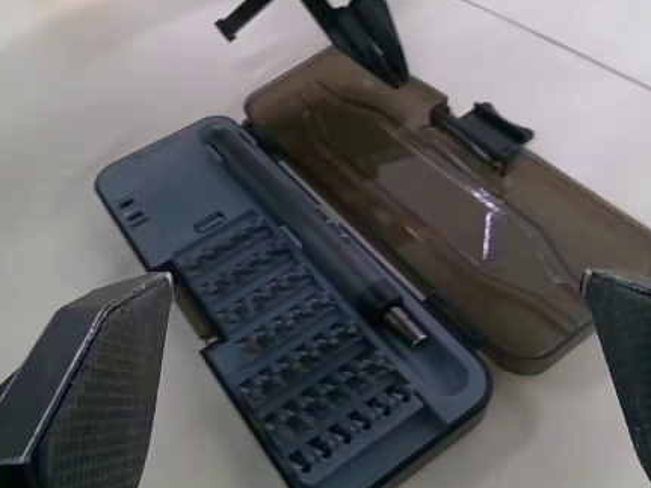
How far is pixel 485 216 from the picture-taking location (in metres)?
0.269

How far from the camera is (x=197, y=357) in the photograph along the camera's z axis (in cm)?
24.5

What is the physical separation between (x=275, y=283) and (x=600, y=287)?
0.165 metres

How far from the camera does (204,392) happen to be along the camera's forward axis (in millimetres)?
234

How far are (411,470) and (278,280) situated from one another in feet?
0.303

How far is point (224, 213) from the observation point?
10.92 inches

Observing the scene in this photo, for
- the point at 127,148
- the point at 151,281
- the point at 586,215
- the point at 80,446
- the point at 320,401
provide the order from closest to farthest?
the point at 80,446 → the point at 151,281 → the point at 320,401 → the point at 586,215 → the point at 127,148

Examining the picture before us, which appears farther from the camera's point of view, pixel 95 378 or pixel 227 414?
pixel 227 414

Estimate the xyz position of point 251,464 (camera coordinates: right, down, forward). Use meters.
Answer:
(-0.027, 0.080, 0.213)

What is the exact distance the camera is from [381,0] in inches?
11.98

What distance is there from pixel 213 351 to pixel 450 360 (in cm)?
9.0

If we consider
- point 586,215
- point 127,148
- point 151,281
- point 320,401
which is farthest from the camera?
point 127,148

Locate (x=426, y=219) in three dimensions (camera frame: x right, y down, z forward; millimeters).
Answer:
(45, -11, 270)

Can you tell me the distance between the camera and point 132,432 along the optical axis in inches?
3.12

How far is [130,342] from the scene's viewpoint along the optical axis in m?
0.080

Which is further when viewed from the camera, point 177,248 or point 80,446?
point 177,248

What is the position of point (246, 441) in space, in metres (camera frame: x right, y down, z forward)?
(-0.029, 0.073, 0.219)

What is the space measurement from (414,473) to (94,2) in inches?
16.93

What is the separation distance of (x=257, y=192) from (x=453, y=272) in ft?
0.323

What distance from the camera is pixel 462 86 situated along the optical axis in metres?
0.344

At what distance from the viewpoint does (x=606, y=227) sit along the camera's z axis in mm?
259

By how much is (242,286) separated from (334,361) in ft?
0.176

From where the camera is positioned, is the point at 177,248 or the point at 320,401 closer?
the point at 320,401
